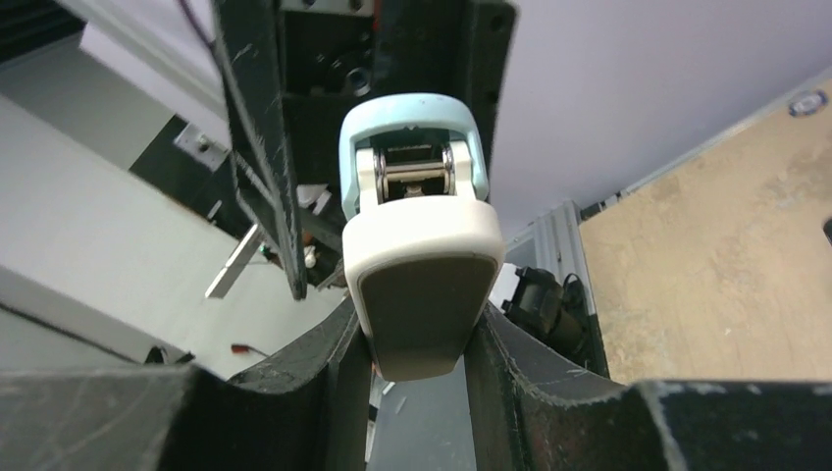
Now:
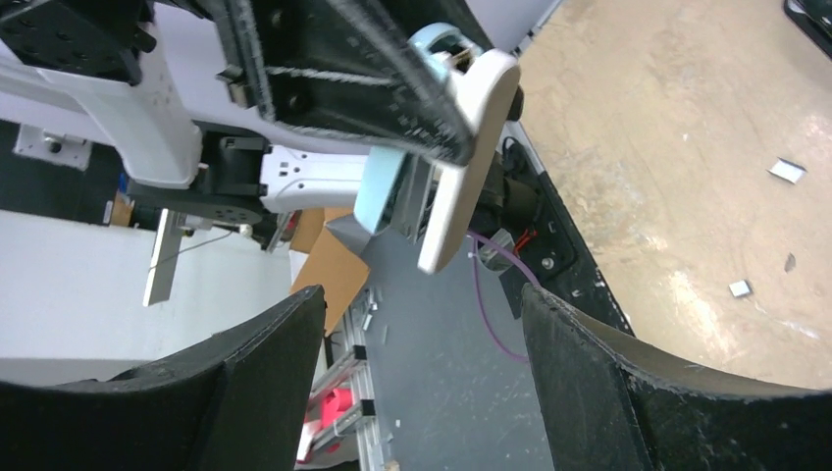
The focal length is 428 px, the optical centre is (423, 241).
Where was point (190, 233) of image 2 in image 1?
[266, 250]
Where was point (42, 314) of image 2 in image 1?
[108, 268]
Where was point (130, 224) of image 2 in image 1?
[210, 219]
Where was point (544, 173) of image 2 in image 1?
[594, 315]
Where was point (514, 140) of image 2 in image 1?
[577, 278]
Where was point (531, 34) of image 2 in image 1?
[618, 195]
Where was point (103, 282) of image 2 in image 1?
[167, 260]
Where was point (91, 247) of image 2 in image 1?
[171, 227]
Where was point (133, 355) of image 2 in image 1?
[161, 335]
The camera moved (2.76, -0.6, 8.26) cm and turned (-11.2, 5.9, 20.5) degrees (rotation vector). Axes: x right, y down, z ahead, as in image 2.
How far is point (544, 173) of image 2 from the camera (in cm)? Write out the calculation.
Match in image 1: (594, 315)
Lens distortion: small
Corrected for the turn = (594, 315) rotated by (11.2, -5.9, -20.5) degrees = (545, 177)
Shift in y = 177 - 173 = 4 px, too small to triangulate
Depth by eye ≈ 55.3 cm
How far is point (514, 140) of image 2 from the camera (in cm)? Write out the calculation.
Match in image 1: (577, 278)
Lens distortion: small
Corrected for the turn = (577, 278) rotated by (11.2, -5.9, -20.5) degrees = (520, 148)
Shift in y = 148 - 140 = 8 px, too small to triangulate
Depth by eye ≈ 59.9 cm
